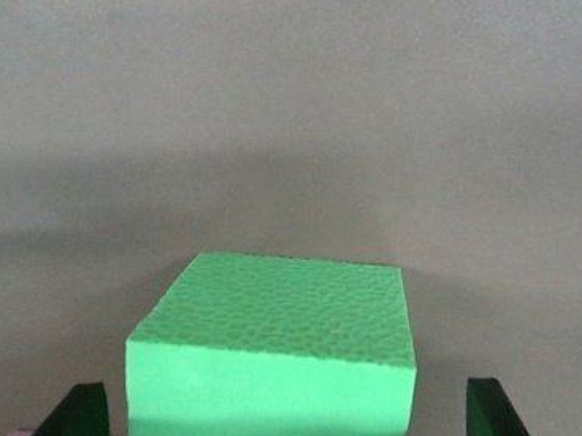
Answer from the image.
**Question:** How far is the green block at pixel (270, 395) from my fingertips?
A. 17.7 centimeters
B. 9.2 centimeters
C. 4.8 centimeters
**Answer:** C

